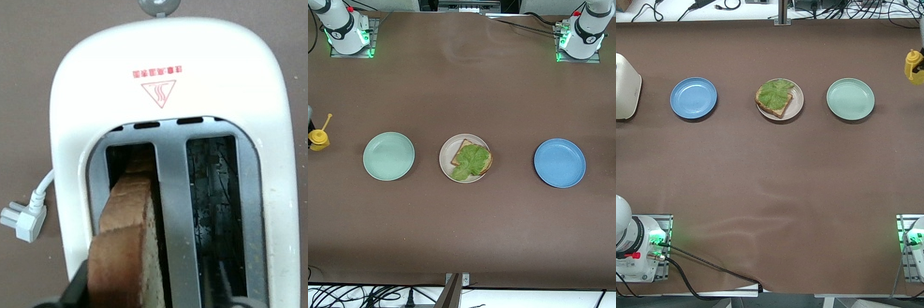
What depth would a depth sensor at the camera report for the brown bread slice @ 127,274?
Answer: It's 13.0 cm away.
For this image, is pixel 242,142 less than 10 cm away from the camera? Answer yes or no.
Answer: No
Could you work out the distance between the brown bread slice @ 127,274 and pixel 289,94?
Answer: Roughly 26.0 cm in a straight line.
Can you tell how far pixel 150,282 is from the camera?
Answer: That's 15.1 cm.
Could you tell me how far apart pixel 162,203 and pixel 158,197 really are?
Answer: approx 0.8 cm
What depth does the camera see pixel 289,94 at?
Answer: It's about 32.9 cm away.
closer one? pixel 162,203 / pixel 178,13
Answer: Pixel 162,203, it seems.
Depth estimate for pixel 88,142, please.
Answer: Estimated at 18.3 cm.
